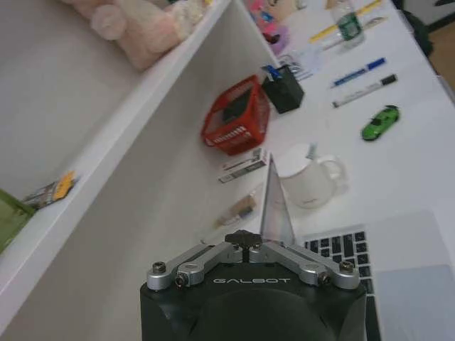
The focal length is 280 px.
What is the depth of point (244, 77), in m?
0.91
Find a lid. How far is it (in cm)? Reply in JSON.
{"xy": [293, 161], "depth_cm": 50.5}
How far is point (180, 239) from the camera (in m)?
0.66
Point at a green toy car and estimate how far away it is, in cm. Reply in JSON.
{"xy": [382, 121], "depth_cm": 53.8}
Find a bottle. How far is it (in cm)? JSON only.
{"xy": [343, 13], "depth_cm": 78.6}
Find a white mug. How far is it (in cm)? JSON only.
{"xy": [310, 181], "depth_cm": 48.9}
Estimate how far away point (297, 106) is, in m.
0.80
